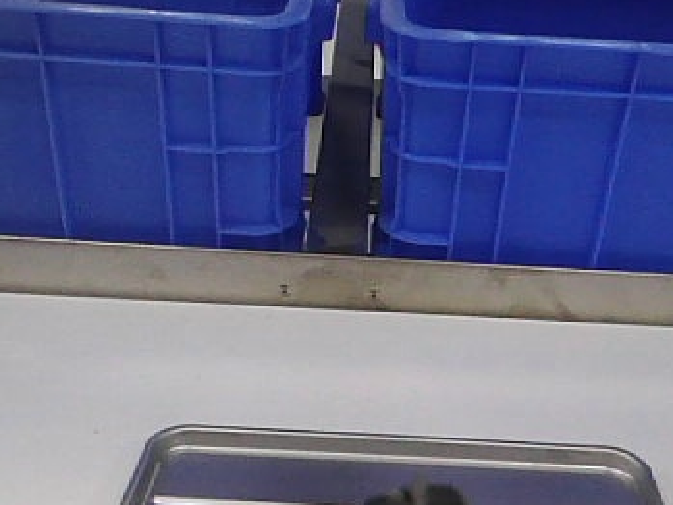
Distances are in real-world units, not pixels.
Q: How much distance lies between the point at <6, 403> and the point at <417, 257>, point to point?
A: ~0.256 m
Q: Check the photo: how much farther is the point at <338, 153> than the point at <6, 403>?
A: ~0.230 m
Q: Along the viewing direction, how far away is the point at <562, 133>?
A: ~0.551 m
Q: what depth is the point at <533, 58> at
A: ~0.526 m
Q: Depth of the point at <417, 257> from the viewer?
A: ~0.603 m
